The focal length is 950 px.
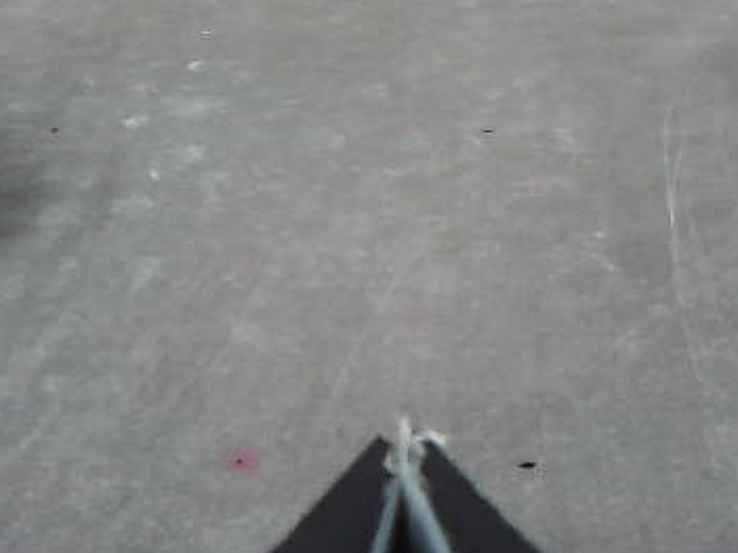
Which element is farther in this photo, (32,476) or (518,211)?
(518,211)

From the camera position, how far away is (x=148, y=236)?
405 mm

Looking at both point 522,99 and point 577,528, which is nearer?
point 577,528

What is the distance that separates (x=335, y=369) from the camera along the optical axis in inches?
12.94

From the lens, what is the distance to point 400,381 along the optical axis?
32.2 cm

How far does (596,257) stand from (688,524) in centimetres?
14.0

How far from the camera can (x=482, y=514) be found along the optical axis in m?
0.104

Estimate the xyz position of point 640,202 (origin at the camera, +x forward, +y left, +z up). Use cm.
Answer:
(42.0, -12.2, 3.3)

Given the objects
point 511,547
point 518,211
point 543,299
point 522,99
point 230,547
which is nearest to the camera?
point 511,547

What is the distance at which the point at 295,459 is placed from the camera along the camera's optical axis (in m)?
0.293

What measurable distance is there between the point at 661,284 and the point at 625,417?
0.081 metres

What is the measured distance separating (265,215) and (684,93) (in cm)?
25.2

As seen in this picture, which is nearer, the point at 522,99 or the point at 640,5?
the point at 522,99

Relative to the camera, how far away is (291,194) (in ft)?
1.421

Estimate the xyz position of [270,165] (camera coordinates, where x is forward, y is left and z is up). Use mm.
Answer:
(458, 47, 54)

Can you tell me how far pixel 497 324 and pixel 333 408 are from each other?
0.241 ft

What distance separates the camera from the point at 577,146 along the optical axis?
0.469m

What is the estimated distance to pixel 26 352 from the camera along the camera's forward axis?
0.341 metres

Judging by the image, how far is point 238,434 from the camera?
0.993 feet

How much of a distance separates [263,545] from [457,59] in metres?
0.374

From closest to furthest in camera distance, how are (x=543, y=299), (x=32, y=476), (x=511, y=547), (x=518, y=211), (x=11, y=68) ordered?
(x=511, y=547), (x=32, y=476), (x=543, y=299), (x=518, y=211), (x=11, y=68)

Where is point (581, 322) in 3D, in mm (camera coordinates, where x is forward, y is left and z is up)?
(347, -79, -17)

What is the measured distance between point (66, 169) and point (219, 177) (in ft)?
0.242
